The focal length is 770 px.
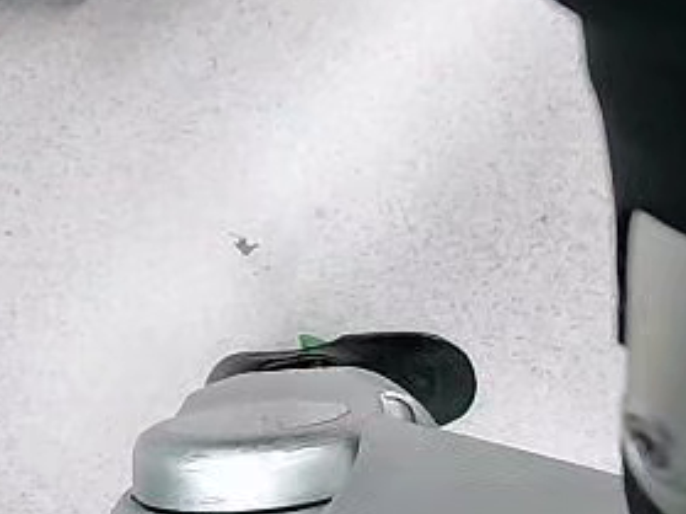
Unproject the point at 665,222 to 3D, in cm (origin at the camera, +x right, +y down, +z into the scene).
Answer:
(2.8, -0.3, 6.8)

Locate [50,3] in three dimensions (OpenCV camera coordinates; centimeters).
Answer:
(-22.3, -19.3, 56.3)

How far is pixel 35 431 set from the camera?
0.526 metres

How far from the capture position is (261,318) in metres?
0.543

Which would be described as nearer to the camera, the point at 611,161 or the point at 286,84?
the point at 611,161

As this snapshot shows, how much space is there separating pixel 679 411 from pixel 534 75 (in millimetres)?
530

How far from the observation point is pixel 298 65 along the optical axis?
0.567 metres

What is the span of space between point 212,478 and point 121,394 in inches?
13.86

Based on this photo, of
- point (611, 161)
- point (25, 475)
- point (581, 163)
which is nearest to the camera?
point (611, 161)

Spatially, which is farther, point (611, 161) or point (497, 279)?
point (497, 279)

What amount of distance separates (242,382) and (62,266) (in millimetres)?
293

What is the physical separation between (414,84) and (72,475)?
364 millimetres

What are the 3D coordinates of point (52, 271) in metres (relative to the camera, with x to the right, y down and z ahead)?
(-0.205, 0.010, 0.539)

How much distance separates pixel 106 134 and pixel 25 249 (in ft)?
0.328

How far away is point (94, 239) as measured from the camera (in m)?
0.543

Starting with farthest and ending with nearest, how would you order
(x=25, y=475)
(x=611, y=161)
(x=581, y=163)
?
(x=581, y=163)
(x=25, y=475)
(x=611, y=161)

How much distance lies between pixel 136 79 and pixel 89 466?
0.274m

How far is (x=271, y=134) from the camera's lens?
1.835ft

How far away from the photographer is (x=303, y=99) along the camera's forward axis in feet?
1.849

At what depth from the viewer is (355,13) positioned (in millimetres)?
575

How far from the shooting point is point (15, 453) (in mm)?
524

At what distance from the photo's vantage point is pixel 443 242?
0.556 meters
